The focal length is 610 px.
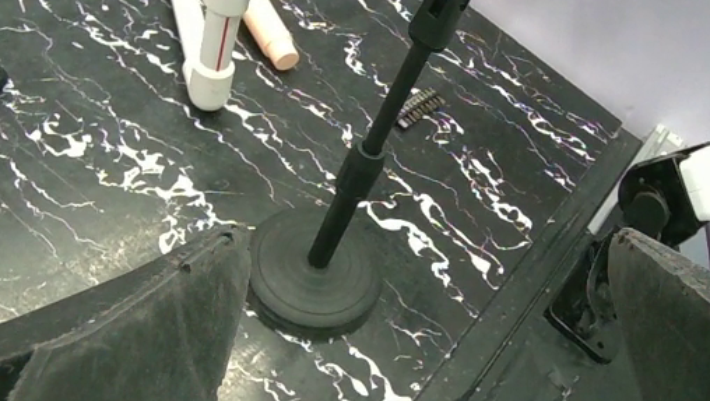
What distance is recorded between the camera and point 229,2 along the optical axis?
0.45 metres

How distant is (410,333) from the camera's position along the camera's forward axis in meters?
0.47

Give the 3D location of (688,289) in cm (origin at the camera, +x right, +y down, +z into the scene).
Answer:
(5.8, 1.6, 9.9)

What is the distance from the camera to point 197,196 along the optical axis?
1.621 ft

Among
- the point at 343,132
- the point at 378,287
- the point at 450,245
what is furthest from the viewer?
the point at 343,132

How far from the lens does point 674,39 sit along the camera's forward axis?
2.228 feet

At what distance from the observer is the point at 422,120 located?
627 millimetres

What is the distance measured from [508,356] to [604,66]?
452 millimetres

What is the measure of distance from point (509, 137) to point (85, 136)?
0.41m

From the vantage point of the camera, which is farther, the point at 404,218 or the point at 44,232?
the point at 404,218

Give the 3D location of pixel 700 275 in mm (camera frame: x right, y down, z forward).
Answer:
(62, 14, 101)

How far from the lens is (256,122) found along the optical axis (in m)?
0.56

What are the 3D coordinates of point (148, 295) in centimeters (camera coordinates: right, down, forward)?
(-3.3, 1.6, 10.6)

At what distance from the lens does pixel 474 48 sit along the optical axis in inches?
29.10

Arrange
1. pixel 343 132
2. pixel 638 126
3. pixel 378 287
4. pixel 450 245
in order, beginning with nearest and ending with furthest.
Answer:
pixel 378 287 → pixel 450 245 → pixel 343 132 → pixel 638 126

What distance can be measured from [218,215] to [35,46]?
0.22 metres

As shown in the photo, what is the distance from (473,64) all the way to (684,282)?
2.117 ft

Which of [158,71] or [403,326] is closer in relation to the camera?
[403,326]

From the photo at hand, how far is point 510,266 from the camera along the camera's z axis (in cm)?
54.3

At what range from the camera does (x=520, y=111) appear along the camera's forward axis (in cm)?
68.8

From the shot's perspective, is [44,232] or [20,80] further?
[20,80]

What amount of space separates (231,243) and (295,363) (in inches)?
12.12
